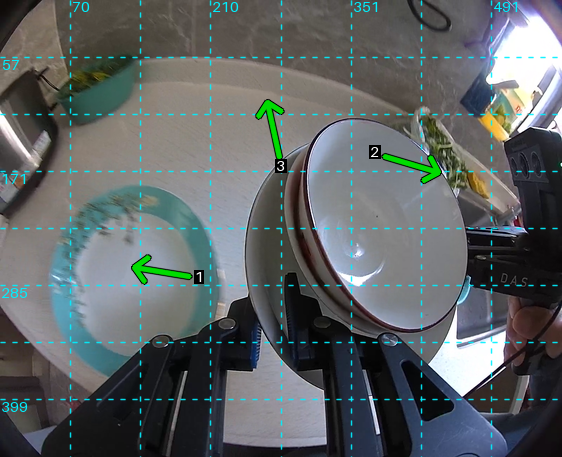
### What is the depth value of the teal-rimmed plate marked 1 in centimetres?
about 20.0 cm

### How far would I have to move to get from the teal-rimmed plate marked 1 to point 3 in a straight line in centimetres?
about 36.9 cm

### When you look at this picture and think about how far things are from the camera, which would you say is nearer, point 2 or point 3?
point 2

